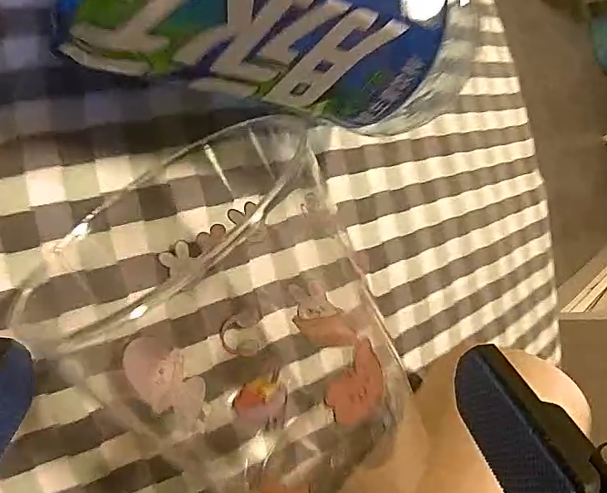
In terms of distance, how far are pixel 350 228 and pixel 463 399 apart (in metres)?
0.089

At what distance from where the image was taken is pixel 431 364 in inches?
8.45

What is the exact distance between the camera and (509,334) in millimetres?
258

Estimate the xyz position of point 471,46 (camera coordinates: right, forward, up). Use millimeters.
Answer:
(50, 136, 57)

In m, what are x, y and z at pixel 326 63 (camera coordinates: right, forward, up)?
(0.006, 0.117, 0.044)

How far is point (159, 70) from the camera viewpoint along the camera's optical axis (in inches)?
4.13

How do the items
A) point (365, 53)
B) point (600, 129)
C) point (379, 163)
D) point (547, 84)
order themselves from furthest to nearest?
1. point (600, 129)
2. point (547, 84)
3. point (379, 163)
4. point (365, 53)

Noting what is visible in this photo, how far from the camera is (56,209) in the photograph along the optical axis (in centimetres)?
12.1

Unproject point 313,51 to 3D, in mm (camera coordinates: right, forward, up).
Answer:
(3, 113, 45)

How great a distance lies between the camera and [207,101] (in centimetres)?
15.1

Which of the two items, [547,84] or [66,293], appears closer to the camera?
[66,293]

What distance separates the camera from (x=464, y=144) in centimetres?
23.9

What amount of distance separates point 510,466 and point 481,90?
0.701 ft

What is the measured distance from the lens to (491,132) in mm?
256

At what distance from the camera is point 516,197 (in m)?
0.268

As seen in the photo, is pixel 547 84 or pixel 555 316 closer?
pixel 555 316

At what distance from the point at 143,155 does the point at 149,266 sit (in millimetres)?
31

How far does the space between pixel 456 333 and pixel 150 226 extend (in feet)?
0.492

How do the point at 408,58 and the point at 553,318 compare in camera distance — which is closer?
the point at 408,58

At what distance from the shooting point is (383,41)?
0.116m

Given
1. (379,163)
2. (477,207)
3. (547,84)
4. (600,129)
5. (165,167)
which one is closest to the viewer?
(165,167)

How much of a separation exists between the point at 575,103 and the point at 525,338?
182.1 cm

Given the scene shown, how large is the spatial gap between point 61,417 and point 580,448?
0.120 m
